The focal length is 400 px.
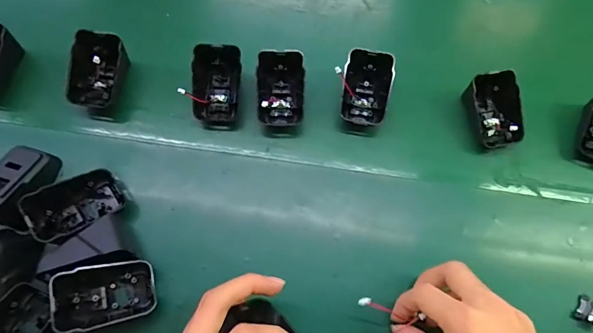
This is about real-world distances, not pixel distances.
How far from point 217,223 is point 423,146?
8.16 inches

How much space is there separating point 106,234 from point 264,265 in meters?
0.126

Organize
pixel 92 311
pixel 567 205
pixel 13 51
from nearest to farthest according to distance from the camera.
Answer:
pixel 92 311
pixel 567 205
pixel 13 51

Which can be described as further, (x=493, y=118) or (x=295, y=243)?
(x=493, y=118)

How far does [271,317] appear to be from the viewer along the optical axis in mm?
292

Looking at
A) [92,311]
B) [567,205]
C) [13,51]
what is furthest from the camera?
[13,51]

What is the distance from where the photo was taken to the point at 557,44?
1.221 metres

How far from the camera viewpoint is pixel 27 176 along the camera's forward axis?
341mm

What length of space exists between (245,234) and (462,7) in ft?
4.439

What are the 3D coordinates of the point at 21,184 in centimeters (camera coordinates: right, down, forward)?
(-22.3, 1.5, 33.6)

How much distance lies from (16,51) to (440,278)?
1.461 ft

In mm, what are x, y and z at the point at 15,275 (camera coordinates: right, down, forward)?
(-220, 86, 324)

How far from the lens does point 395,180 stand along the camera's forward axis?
0.373m

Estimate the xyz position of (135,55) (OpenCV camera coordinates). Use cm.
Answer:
(-40.0, -27.7, 102.8)

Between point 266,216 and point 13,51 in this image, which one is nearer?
point 266,216

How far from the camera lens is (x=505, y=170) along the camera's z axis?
1.247ft

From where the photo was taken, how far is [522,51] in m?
1.325

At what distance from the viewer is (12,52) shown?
0.405 metres

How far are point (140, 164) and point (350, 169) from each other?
0.628ft

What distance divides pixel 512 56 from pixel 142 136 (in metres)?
1.350

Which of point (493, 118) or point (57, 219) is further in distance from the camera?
point (493, 118)

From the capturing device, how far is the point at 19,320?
323 millimetres

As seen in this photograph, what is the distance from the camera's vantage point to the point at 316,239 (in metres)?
0.348
